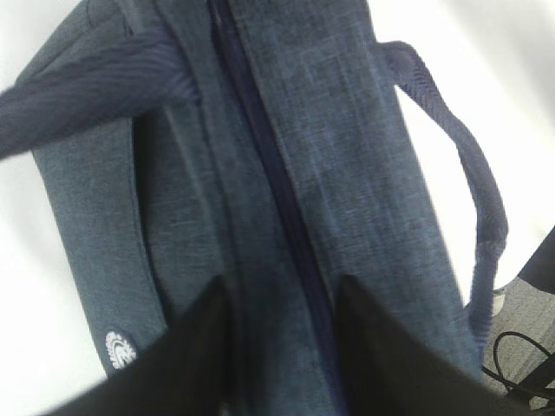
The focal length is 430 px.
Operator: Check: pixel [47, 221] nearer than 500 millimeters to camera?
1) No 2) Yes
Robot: 2) Yes
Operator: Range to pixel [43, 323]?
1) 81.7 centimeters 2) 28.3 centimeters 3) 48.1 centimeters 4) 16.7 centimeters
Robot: 2) 28.3 centimeters
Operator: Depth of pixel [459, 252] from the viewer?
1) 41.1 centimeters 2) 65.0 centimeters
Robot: 1) 41.1 centimeters
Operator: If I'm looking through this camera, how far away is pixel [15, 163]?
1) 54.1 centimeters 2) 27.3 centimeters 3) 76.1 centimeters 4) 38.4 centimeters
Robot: 2) 27.3 centimeters
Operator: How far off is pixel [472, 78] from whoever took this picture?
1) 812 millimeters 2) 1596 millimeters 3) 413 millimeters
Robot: 3) 413 millimeters
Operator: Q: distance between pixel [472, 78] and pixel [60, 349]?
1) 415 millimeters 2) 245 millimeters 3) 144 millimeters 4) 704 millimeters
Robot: 1) 415 millimeters
